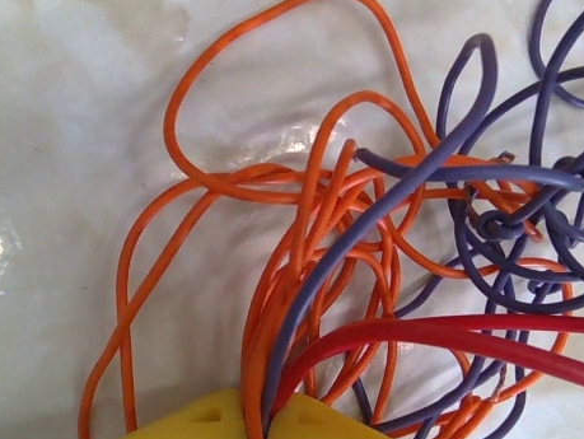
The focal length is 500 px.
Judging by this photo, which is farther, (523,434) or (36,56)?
(523,434)

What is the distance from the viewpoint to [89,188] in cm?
8.3

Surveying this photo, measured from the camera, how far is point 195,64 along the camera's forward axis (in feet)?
0.289

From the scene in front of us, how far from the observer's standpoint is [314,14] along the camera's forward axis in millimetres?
98

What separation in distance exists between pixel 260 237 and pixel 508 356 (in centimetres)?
4.7

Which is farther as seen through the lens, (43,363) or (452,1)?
(452,1)

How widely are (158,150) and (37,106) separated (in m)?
0.021

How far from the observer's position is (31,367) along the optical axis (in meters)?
0.080

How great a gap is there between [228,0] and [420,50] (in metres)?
0.042

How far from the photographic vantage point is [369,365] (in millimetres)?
105

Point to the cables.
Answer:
(363, 222)

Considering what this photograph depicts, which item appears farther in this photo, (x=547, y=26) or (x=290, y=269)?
(x=547, y=26)

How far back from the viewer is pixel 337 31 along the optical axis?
100mm

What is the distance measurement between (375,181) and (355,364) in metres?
0.036

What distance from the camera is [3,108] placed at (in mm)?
77

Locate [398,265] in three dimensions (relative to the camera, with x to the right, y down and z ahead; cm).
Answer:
(2.1, 0.9, 10.3)

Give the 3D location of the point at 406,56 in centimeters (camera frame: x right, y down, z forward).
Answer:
(2.3, -3.3, 10.6)

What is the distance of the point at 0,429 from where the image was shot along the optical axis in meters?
0.078
